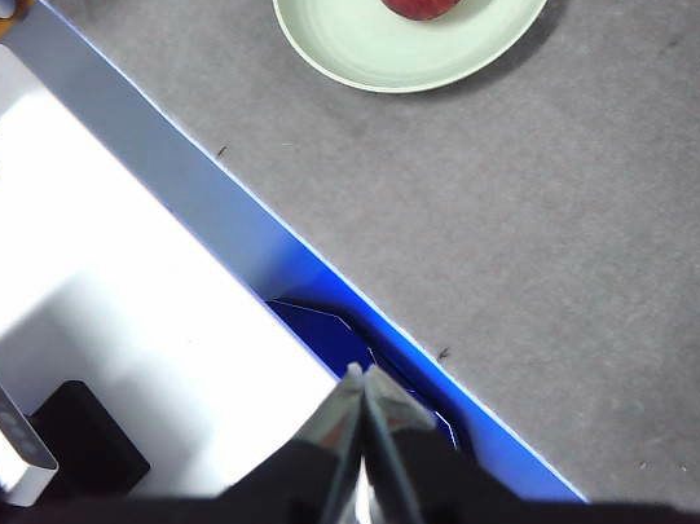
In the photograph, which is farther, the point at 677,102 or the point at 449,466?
the point at 677,102

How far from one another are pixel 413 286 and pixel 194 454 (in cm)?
18.2

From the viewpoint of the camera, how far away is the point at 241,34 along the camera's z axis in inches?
17.99

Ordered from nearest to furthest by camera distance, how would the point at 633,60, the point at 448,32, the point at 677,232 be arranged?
the point at 677,232
the point at 633,60
the point at 448,32

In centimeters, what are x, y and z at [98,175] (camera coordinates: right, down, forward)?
(-19.2, -6.6, 45.6)

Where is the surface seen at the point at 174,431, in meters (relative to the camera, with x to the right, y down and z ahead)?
(-0.117, 0.114, 0.392)

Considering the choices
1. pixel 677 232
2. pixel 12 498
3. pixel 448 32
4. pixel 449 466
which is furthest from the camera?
pixel 448 32

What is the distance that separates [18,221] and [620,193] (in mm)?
436

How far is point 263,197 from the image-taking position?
422 mm

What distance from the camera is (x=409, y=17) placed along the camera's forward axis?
406 mm

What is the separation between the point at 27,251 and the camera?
0.452 meters

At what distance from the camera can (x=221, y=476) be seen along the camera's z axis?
0.378 metres

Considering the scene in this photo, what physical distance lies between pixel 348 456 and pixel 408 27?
38.6cm

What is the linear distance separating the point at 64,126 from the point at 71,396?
21.6cm

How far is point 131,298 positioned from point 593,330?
0.313 meters

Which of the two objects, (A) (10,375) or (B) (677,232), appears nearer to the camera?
(B) (677,232)

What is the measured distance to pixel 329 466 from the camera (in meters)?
0.088

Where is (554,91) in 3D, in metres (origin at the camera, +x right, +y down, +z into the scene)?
(0.136, -0.114, 0.390)

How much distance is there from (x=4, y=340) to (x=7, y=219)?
96 mm

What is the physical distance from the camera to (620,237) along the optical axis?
1.178 feet

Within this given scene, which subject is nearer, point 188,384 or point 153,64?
point 188,384

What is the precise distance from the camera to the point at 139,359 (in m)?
0.411

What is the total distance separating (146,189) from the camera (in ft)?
1.459
